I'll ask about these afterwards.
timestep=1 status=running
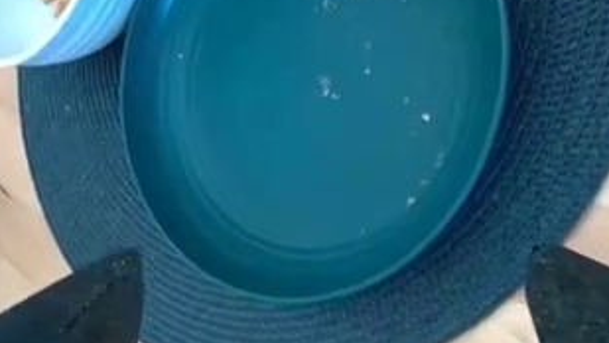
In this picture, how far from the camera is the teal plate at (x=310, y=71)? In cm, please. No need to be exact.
About 30 cm
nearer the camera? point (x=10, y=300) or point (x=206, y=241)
Point (x=206, y=241)
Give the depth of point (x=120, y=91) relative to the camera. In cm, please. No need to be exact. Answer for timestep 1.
About 33 cm
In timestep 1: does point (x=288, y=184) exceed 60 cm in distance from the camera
No
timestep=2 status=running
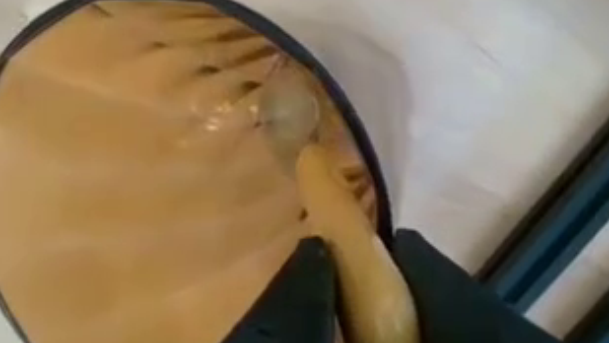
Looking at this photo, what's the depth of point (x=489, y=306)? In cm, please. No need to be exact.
About 8 cm
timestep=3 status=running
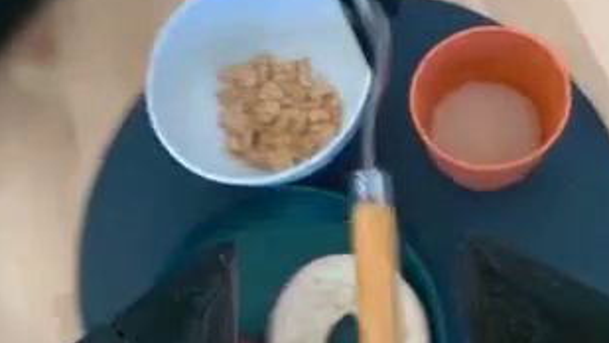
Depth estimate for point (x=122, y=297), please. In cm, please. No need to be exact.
About 47 cm
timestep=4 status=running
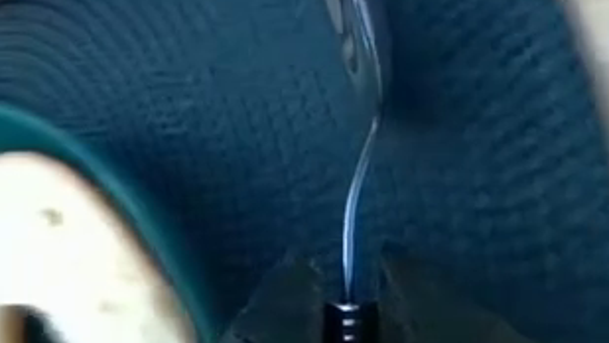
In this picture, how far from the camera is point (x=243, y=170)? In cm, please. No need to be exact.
About 15 cm
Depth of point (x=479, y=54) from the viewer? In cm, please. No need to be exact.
About 12 cm
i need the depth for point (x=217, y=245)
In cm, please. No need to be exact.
About 15 cm
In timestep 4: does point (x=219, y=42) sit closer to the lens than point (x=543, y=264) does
No
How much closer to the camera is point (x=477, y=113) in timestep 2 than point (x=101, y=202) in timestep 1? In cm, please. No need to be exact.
11 cm
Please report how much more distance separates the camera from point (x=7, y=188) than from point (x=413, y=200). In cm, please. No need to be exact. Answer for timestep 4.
About 4 cm
